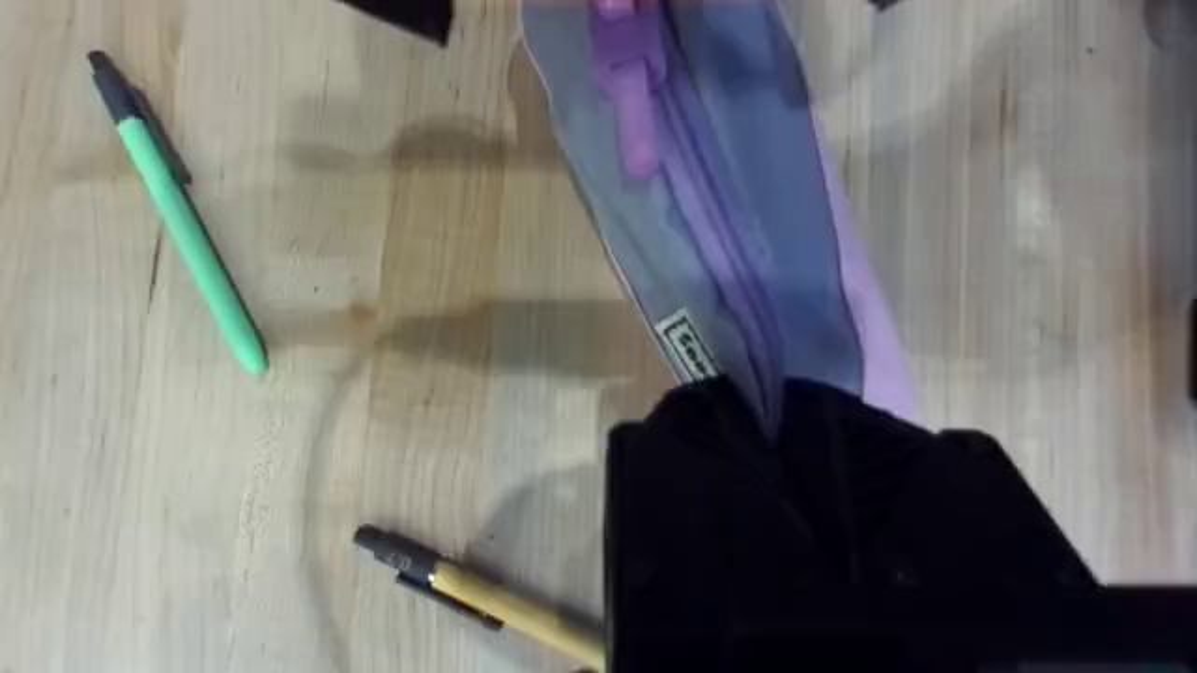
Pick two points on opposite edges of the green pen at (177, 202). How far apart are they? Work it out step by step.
Physical size ≈ 14.7 cm
Edge pixels: (101, 52), (264, 371)
Size in the image = sqrt((264 - 101)^2 + (371 - 52)^2) = 358 px
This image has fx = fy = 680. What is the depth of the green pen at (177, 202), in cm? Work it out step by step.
Distance = focal length * physical size / size in the image = 680 * 14.7 / 358 = 27.9 cm
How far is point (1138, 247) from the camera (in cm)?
26.8
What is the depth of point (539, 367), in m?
0.266
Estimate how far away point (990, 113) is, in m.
0.274
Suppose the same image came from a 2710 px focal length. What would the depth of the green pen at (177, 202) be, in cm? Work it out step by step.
Distance = focal length * physical size / size in the image = 2710 * 14.7 / 358 = 111.3 cm
